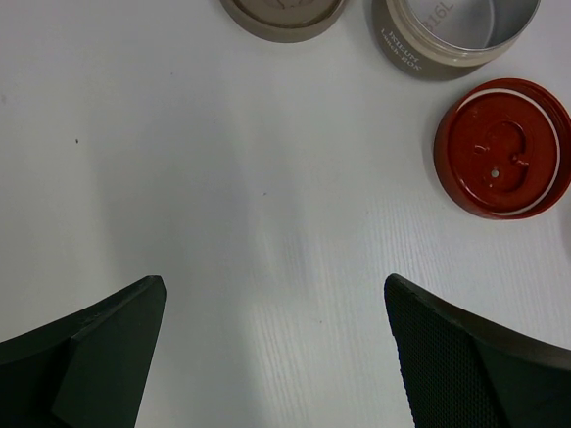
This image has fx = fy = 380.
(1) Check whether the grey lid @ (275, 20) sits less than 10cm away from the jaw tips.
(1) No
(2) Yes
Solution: 1
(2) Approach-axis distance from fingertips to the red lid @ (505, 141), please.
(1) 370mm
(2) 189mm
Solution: 2
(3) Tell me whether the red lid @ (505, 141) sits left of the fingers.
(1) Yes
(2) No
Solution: 2
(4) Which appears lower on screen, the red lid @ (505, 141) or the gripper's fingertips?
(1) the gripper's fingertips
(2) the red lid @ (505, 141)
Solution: 1
